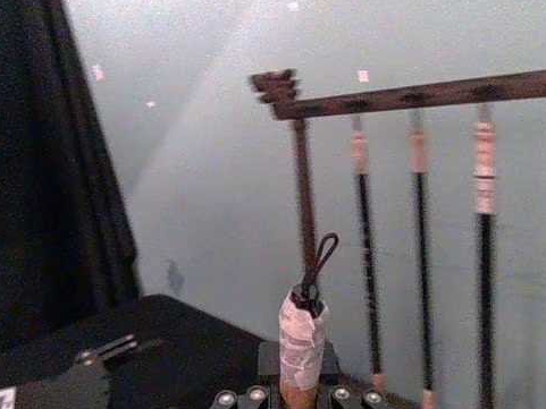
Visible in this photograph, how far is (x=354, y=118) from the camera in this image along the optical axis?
299mm

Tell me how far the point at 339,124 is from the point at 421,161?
0.21m

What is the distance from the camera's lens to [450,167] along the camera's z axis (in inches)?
15.46

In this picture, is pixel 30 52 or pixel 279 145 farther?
pixel 30 52

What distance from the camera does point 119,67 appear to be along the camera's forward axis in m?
0.79

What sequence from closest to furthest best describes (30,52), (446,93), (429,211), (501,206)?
(446,93), (501,206), (429,211), (30,52)

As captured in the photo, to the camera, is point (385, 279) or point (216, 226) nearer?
point (385, 279)

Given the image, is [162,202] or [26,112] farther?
[26,112]

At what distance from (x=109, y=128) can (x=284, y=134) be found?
0.49 m

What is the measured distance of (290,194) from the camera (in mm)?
555

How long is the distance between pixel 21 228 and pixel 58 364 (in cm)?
29.2

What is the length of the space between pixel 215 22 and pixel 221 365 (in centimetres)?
46.2

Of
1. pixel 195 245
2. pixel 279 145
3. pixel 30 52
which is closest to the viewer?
pixel 279 145

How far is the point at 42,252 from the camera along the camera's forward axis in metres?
0.88

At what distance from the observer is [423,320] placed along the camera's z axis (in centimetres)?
29.3

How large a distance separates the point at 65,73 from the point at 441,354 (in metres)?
0.83

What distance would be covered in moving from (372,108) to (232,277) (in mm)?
466

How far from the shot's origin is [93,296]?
3.063 ft

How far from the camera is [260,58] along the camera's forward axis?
1.737ft

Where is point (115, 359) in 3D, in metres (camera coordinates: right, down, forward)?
(-0.146, 0.144, 0.411)

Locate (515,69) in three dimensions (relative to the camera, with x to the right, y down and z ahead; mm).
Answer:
(183, -102, 335)

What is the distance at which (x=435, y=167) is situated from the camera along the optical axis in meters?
0.40

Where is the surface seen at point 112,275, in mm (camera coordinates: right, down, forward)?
(-336, 151, 938)
